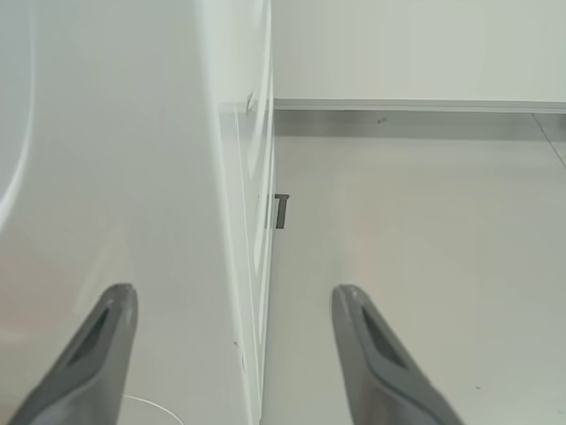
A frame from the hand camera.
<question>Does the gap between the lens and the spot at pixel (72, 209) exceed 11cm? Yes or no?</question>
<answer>Yes.</answer>
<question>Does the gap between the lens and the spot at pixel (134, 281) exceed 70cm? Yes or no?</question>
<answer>No.</answer>
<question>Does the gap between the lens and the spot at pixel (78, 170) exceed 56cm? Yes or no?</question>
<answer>No.</answer>
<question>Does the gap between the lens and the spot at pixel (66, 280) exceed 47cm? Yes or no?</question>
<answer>No.</answer>
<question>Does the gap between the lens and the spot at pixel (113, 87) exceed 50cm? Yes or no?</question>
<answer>No.</answer>
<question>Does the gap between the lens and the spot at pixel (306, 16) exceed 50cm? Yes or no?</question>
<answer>Yes.</answer>
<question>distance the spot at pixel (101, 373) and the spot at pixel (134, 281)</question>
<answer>20.0cm.</answer>
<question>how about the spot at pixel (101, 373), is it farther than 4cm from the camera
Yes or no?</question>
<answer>Yes.</answer>
